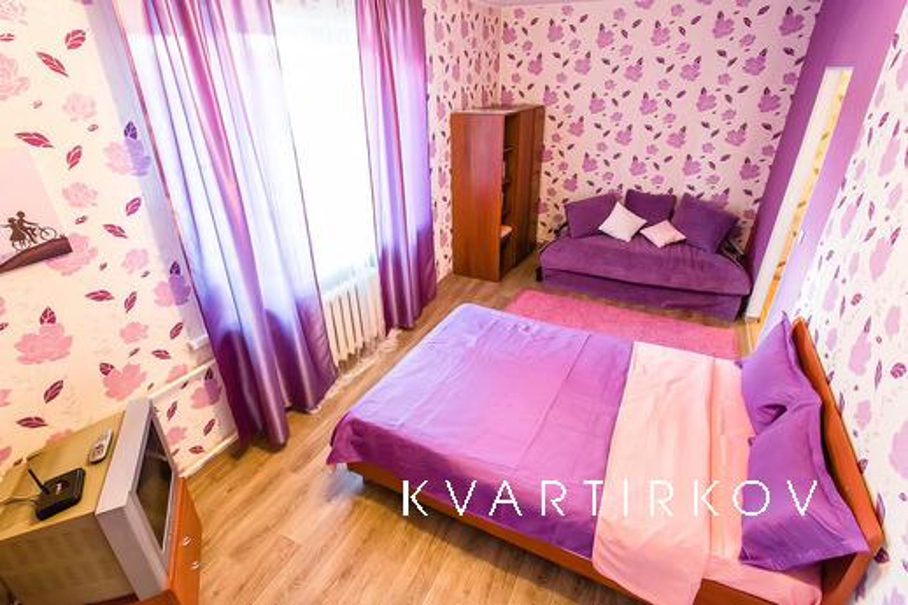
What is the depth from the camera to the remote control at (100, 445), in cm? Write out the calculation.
Edge pixels: (112, 430), (89, 464)
Physical size parallel to the image plane ~ 13.6 cm
Size in pixels = sqrt((112 - 89)**2 + (464 - 430)**2) = 41 px
Focal length ~ 440 px
Depth = focal length * physical size / size in pixels = 440 * 13.6 / 41 = 146.0 cm
